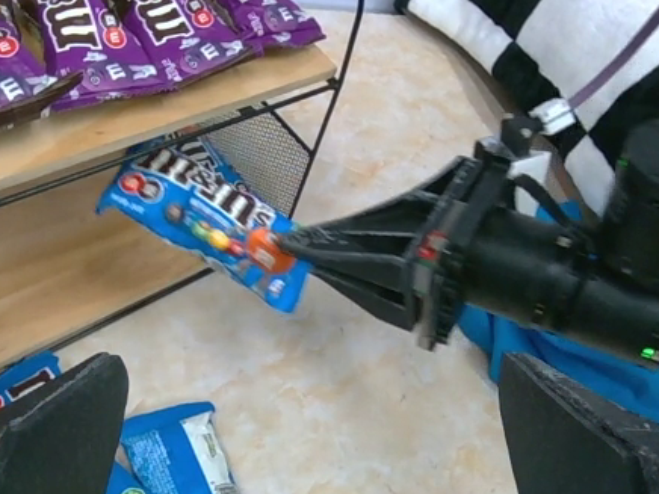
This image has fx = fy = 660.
> Please report the distance between the fingertips and the blue cloth at (646,390). [millimeters] Just the number.
425
